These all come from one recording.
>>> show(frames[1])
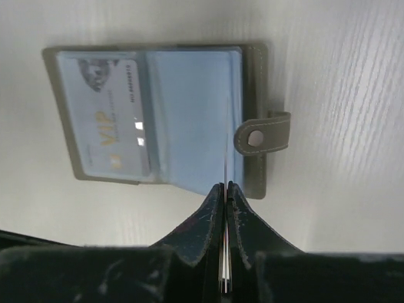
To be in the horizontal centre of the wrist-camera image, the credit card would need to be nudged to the right.
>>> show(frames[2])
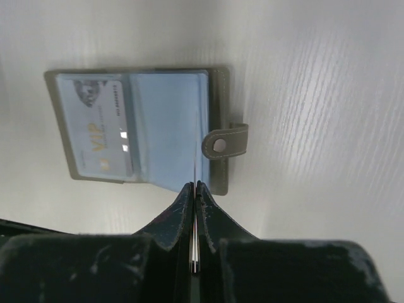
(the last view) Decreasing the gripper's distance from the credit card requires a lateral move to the left.
